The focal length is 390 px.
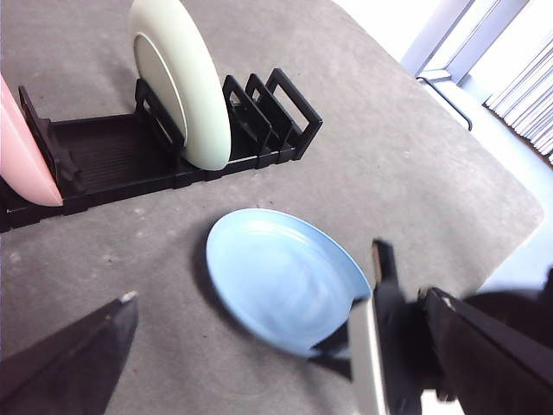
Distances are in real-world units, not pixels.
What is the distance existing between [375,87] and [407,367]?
74.6cm

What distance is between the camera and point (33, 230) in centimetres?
38.1

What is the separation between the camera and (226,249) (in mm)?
442

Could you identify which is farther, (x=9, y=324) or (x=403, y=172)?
(x=403, y=172)

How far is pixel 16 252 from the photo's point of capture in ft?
1.188

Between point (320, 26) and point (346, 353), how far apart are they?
0.838m

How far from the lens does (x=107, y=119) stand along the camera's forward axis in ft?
1.583

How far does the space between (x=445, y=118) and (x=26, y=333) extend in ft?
2.980

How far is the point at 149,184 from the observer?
0.452 m

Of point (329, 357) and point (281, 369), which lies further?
point (281, 369)

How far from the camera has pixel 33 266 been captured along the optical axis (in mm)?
360

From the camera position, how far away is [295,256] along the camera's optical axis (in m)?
0.481

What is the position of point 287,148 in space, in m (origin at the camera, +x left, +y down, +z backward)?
(-0.006, -0.089, -0.582)

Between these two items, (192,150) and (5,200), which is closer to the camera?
(5,200)

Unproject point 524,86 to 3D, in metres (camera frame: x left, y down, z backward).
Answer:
(-1.938, -0.980, -3.169)

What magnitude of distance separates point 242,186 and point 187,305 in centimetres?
19.1

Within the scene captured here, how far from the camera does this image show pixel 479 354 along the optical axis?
93 millimetres

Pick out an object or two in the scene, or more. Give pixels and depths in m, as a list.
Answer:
- black rack [174, 148]: 0.450 m
- pink plate [22, 143]: 0.275 m
- pale green plate [186, 86]: 0.351 m
